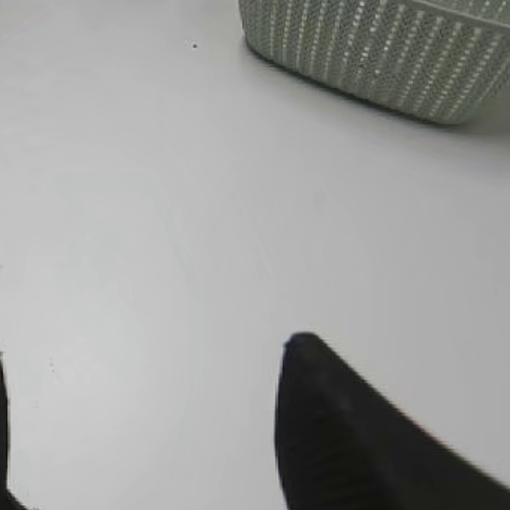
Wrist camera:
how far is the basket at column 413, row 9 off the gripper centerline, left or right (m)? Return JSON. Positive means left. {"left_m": -0.158}
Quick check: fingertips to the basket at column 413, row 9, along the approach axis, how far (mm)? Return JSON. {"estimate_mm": 331}
